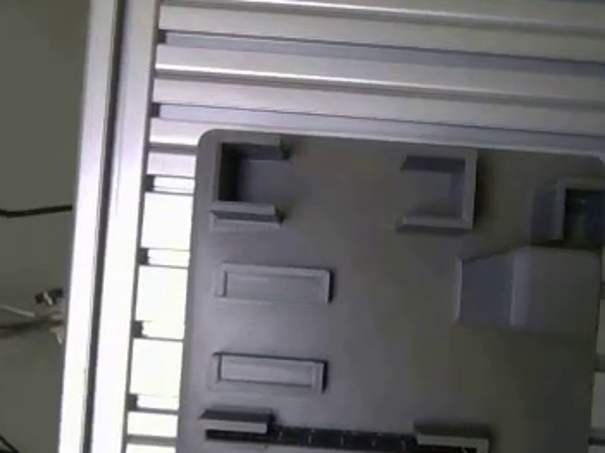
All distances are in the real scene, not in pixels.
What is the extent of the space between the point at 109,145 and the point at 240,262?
0.322 feet

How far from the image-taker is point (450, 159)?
32.9 centimetres

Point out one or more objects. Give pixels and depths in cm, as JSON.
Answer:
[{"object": "plastic tray", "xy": [378, 319], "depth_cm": 35.3}]

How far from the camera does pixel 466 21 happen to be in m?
0.37

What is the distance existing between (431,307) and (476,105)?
4.37 inches

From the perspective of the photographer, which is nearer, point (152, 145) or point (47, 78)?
point (152, 145)

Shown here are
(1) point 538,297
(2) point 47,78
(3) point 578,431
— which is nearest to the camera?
(1) point 538,297

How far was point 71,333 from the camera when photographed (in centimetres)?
36.7

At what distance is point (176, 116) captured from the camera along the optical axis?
0.38m

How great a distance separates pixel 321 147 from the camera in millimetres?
364

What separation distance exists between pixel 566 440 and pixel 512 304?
16.7 cm

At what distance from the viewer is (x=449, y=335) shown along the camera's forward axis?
351 millimetres

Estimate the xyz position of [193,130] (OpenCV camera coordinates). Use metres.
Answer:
(-0.058, -0.051, 0.375)

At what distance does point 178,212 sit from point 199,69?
78 mm

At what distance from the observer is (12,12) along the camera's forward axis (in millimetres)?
1214

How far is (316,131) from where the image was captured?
372mm

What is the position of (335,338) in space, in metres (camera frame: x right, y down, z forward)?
(0.017, 0.059, 0.352)

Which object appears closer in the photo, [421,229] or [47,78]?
[421,229]
